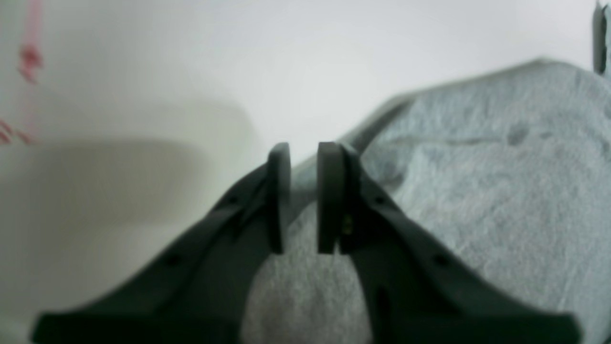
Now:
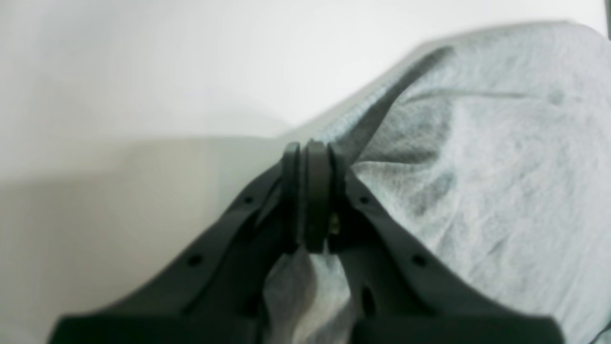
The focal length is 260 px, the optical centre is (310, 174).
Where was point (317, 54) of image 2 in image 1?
[301, 122]
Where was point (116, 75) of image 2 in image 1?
[147, 153]
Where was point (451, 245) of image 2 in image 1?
hidden
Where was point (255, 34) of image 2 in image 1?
[251, 112]
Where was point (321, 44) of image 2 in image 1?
[304, 114]
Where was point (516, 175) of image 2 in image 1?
[485, 208]
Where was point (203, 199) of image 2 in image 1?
hidden
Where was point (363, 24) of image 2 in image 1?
[338, 94]
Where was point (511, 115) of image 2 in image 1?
[475, 157]
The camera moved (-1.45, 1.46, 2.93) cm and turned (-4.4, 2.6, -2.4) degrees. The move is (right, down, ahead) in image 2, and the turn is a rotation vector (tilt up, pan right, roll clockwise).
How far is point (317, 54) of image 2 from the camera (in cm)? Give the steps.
Same point in image 1: (301, 122)
Lens distortion: small
With the camera's turn undone = (301, 122) rotated by (4.4, -2.6, 2.4) degrees = (292, 100)
Shift in y = 100 - 54 = 46 px
Pixels from centre = 100 - 174 = -74 px
Depth = (focal length * move down - pixels from centre * move ahead) / shift = (260 * 1.46 - (-74) * 2.93) / 46 = (379.6 - (-216.82)) / 46 = 596.42 / 46 = 13.0 cm
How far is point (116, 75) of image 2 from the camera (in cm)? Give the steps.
Same point in image 1: (147, 153)
Lens distortion: small
With the camera's turn undone = (147, 153) rotated by (4.4, -2.6, 2.4) degrees = (130, 124)
Shift in y = 124 - 75 = 49 px
Pixels from centre = 124 - 174 = -50 px
Depth = (focal length * move down - pixels from centre * move ahead) / shift = (260 * 1.46 - (-50) * 2.93) / 49 = (379.6 - (-146.5)) / 49 = 526.1 / 49 = 10.7 cm
